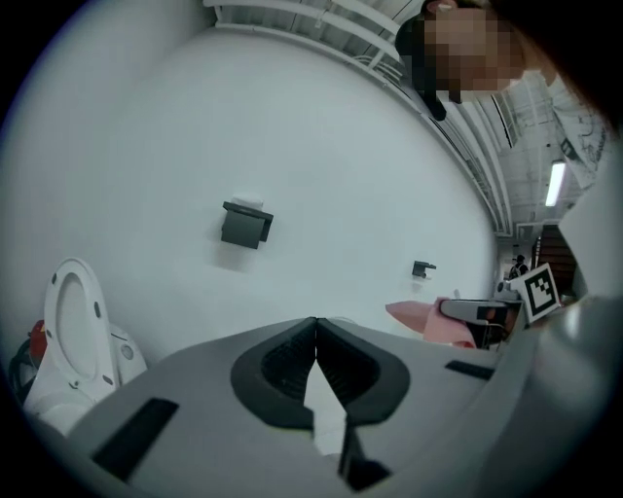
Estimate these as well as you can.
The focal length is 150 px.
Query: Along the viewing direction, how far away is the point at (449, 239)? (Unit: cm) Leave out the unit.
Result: 112
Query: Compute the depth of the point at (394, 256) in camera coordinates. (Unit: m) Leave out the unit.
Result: 0.83
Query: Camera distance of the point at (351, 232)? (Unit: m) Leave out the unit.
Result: 0.71
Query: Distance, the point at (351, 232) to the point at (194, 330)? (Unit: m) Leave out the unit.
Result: 0.85
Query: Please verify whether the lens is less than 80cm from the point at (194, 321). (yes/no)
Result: yes
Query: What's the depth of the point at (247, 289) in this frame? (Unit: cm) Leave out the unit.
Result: 55
